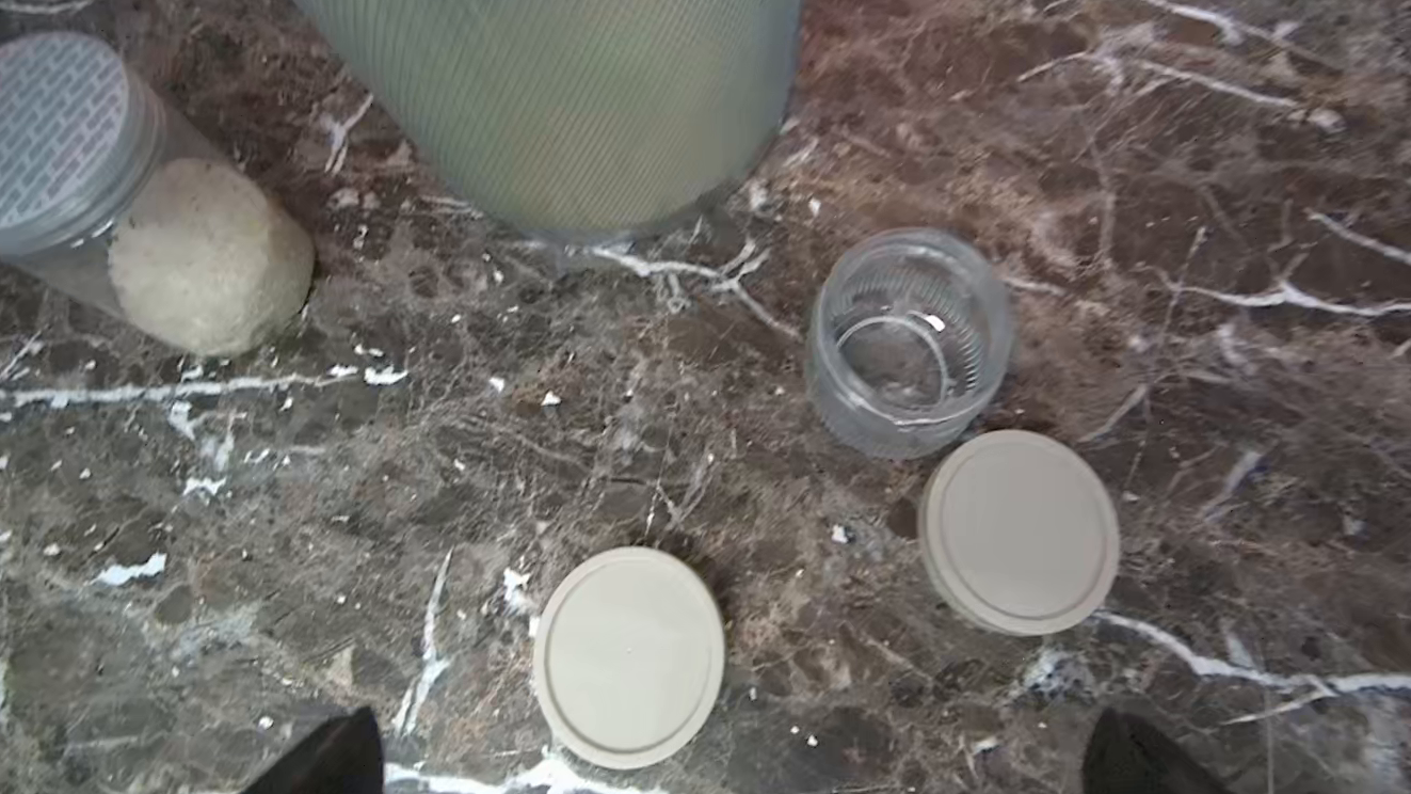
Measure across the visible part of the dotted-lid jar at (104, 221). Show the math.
Actual span ≈ 8.0 cm
Edge pixels: (69, 293), (162, 102)
Apparent span = √((162 - 69)² + (293 - 102)²) = 212 px
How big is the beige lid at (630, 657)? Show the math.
Actual span ≈ 7.9 cm
Edge pixels: (536, 642), (721, 673)
Apparent span = √((721 - 536)² + (673 - 642)²) = 188 px
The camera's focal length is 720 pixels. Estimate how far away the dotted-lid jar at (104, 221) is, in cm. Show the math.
Distance = focal length · actual span / apparent span = 720 · 8.0 / 212 = 27.2 cm
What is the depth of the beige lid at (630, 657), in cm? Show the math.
Distance = focal length · actual span / apparent span = 720 · 7.9 / 188 = 30.3 cm
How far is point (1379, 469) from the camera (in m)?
0.324
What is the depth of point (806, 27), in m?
0.416
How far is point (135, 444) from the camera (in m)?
0.350
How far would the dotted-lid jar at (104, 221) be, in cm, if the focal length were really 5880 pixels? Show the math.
Distance = focal length · actual span / apparent span = 5880 · 8.0 / 212 = 221.9 cm
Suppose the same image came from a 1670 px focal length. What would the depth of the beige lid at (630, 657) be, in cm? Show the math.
Distance = focal length · actual span / apparent span = 1670 · 7.9 / 188 = 70.2 cm
